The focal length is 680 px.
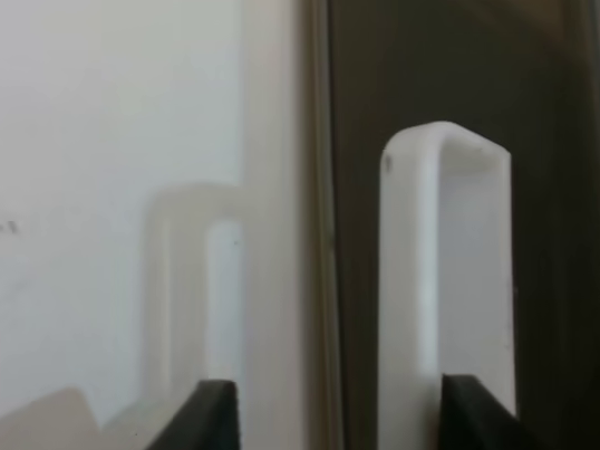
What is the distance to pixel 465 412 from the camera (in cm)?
9.9

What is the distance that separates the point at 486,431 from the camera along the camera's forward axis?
93 millimetres

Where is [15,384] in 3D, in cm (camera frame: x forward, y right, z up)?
(11.9, -4.9, -2.8)

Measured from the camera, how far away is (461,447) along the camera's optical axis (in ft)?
0.326

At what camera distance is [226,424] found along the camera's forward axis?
10.5cm

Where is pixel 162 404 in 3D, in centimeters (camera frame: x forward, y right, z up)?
(13.9, -2.8, -3.7)

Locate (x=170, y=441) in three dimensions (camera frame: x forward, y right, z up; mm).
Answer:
(94, -18, -30)

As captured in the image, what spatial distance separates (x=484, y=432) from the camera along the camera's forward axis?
0.093 metres

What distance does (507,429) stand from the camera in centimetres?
9.4

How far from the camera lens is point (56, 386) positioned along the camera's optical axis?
12.4 centimetres

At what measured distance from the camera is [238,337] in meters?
0.155

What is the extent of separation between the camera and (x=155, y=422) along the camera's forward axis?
13.7cm
